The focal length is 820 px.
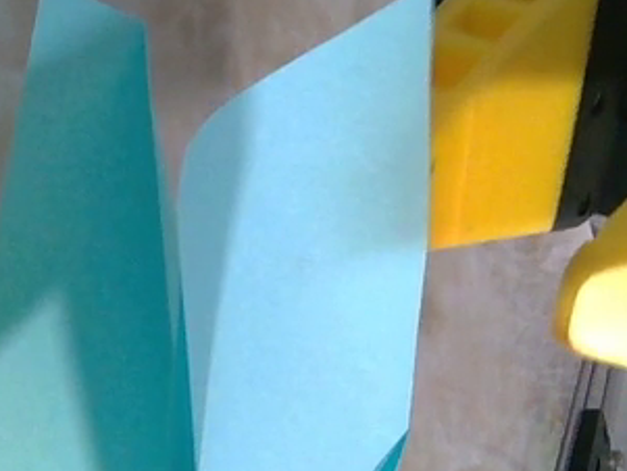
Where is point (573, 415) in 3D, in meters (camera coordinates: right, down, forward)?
(0.150, 0.106, 0.506)

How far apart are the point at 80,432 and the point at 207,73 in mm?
120

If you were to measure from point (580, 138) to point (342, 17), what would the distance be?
0.138 meters

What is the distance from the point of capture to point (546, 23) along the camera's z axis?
145mm

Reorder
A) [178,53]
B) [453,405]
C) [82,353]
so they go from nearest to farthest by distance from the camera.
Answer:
[82,353]
[178,53]
[453,405]

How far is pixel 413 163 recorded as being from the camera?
0.124 m

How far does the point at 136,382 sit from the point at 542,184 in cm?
9.3

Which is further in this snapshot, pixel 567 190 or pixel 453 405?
pixel 453 405

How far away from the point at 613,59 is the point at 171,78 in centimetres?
9.6

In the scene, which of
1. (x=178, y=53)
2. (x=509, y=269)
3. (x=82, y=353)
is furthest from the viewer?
(x=509, y=269)

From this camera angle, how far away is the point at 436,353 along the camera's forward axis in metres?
0.326

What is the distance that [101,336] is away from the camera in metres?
0.112

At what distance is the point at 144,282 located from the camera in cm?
11.2

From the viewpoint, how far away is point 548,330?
1.584ft

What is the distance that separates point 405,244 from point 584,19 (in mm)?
58

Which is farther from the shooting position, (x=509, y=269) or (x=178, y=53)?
(x=509, y=269)

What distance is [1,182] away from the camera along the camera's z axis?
144mm

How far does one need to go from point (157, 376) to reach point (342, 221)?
34mm

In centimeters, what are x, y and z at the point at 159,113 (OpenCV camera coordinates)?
(-3.6, -2.8, 18.9)

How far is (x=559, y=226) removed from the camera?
0.184 meters

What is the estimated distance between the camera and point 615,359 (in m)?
0.117

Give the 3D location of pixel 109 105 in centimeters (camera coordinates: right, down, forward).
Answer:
(-2.8, -1.8, 10.9)
